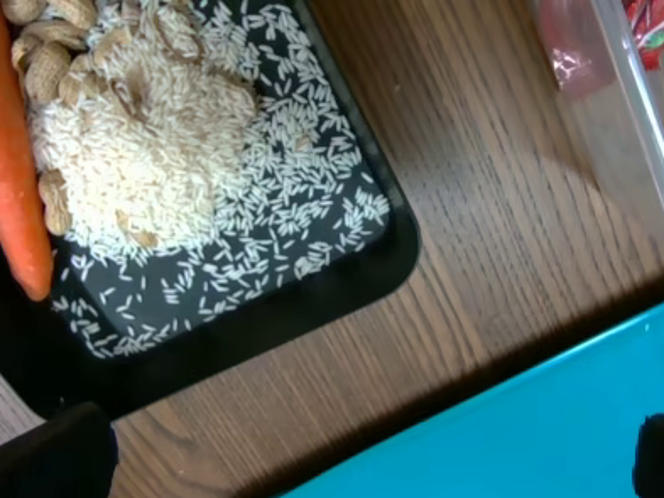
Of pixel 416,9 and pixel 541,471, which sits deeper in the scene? Farther: pixel 541,471
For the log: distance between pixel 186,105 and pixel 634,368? 25.3 cm or so.
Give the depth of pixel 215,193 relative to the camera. Close to 24.8 cm.
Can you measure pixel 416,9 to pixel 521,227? That's roughly 10.9 cm.
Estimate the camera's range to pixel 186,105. 23.1 cm or so.
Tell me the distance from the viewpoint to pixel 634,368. Maybe 27.4 cm.
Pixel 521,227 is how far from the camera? Estimated at 25.5 cm.
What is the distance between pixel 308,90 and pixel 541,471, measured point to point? About 23.9 cm apart.
